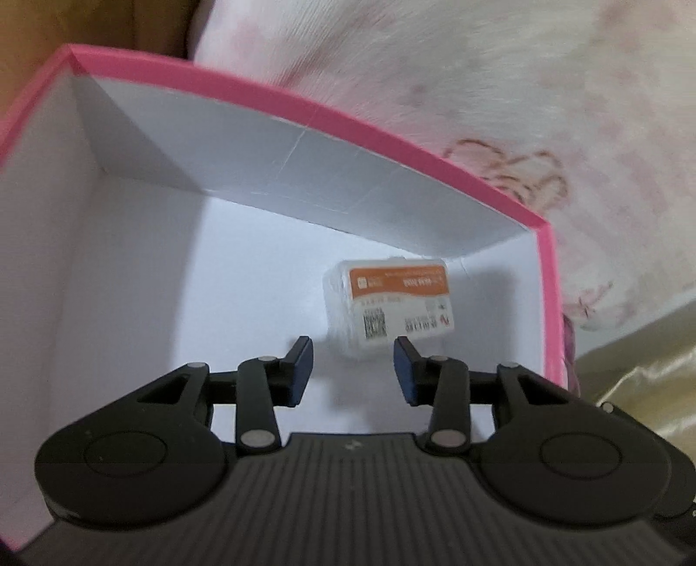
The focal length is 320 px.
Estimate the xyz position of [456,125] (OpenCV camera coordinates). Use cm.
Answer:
(5.5, -7.5, 15.2)

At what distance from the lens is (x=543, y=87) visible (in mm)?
121

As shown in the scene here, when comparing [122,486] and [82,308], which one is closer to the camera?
[122,486]

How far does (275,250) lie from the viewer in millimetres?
215

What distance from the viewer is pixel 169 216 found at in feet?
0.613

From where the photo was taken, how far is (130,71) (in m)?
0.096

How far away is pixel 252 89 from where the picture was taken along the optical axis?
11.6 centimetres

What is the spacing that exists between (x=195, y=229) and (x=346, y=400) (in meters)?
0.155

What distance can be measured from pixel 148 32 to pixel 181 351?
0.174 meters

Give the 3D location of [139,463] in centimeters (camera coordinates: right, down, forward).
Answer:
(-4.2, 3.8, 4.5)

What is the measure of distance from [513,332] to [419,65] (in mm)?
187

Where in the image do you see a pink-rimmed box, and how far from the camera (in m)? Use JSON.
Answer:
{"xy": [305, 109], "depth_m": 0.128}

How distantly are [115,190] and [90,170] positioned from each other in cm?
2.5

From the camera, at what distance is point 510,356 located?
8.29 inches

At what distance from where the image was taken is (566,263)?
25.0cm

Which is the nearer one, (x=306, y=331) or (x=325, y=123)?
(x=325, y=123)

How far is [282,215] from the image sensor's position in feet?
0.734

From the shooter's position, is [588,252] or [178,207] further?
[588,252]
